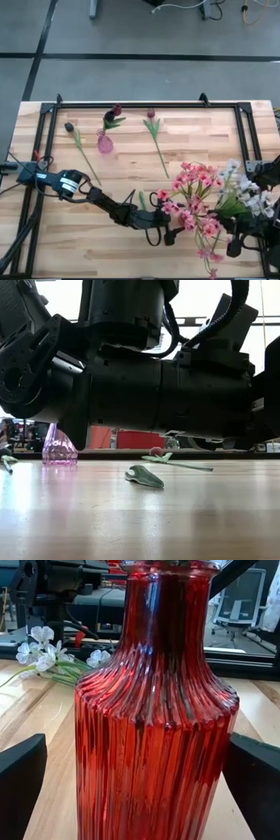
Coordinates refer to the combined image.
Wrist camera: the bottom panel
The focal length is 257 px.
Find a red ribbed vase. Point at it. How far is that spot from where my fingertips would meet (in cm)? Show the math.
Where the fingertips would meet: at (134, 744), depth ≈ 11.0 cm
Red ribbed vase: at (156, 713), depth ≈ 7.2 cm
Forward = object depth - fingertip depth = 7.2 - 11.0 = -3.8 cm
Right of the fingertips ≈ 0.3 cm
Down from the fingertips ≈ -1.5 cm
Straight-line distance = sqrt(forward^2 + right^2 + down^2) = sqrt((-3.8)^2 + 0.3^2 + (-1.5)^2) = 4.1 cm
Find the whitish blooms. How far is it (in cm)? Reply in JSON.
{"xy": [45, 661], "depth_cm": 28.5}
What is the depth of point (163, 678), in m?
0.077
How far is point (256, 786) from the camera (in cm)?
8.2
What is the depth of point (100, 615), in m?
0.660
